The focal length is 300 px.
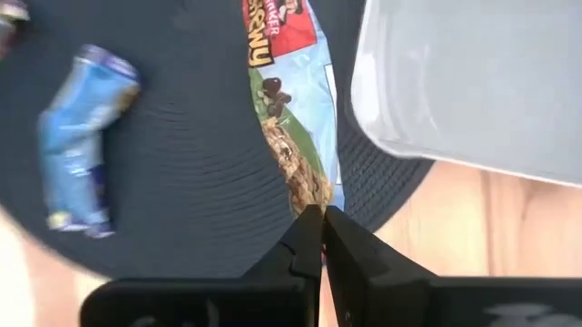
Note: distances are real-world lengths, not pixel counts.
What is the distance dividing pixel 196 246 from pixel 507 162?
0.217 meters

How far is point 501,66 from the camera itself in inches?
7.35

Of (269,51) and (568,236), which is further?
(568,236)

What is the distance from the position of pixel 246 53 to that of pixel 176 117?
2.55 inches

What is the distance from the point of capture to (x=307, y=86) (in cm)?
11.9

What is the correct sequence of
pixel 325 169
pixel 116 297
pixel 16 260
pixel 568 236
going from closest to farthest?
1. pixel 116 297
2. pixel 325 169
3. pixel 568 236
4. pixel 16 260

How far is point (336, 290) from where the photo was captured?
0.269ft

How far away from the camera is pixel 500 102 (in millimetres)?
188

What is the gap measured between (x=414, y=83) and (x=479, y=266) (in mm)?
134

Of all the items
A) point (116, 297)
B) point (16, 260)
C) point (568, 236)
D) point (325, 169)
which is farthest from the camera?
point (16, 260)

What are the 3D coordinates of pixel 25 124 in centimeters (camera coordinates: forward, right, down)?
(21.1, -19.1, -2.8)

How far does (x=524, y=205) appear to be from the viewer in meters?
0.195

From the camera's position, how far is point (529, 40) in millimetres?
184

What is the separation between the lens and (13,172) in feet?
0.706

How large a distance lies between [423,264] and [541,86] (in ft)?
0.452

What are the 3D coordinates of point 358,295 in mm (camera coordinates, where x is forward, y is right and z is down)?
(63, 14, 29)

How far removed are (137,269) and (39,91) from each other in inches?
5.68

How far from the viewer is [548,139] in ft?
0.617

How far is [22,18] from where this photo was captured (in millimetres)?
199

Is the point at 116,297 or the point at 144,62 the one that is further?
the point at 144,62

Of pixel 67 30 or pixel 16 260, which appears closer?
pixel 67 30

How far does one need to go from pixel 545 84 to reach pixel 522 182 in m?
0.064

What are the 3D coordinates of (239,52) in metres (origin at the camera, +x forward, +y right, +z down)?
(0.197, -0.034, -0.074)
